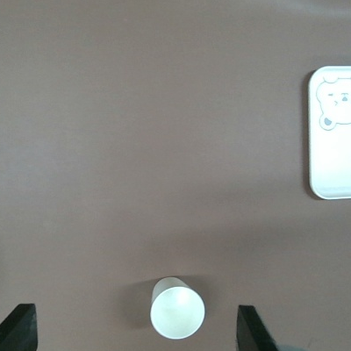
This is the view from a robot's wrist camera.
### Am I to the right of the cup seen at (177, 308), meaning I should slide left? Yes or no?
no

### The cup seen at (177, 308) is how far from the camera? Roughly is fine.
488 mm or so.

